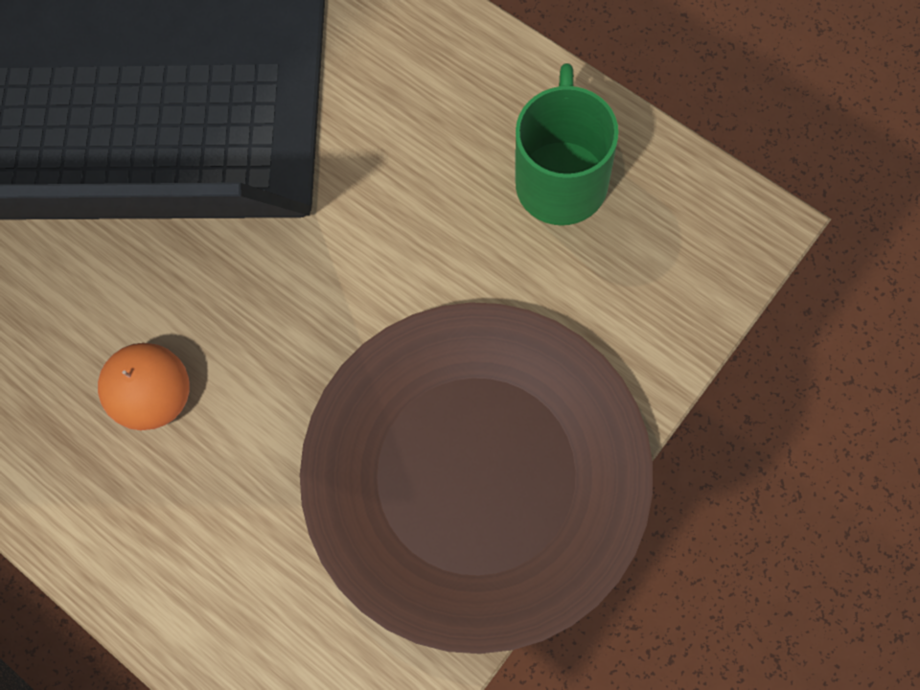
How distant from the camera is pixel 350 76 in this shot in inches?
33.14

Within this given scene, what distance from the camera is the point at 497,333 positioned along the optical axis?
2.471 ft

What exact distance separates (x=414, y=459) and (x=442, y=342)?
89mm

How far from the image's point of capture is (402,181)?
81.1 centimetres

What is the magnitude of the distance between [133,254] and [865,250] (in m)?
1.112

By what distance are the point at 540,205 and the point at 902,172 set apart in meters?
0.994

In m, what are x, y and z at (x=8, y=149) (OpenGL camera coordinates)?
(-0.367, 0.159, -0.824)

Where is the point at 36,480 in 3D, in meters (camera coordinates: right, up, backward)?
(-0.315, -0.101, -0.755)

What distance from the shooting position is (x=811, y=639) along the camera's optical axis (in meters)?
1.350

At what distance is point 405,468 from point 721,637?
0.789 metres

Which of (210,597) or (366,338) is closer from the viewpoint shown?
(210,597)

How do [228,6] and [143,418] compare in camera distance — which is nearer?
[143,418]

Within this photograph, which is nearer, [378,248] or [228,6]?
[378,248]

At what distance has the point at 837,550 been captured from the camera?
54.40 inches

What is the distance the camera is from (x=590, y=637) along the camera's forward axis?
1365mm

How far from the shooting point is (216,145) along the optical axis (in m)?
0.816

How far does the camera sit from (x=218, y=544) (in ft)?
2.408

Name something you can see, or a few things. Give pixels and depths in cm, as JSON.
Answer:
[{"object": "plate", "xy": [476, 477], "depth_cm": 73.5}]
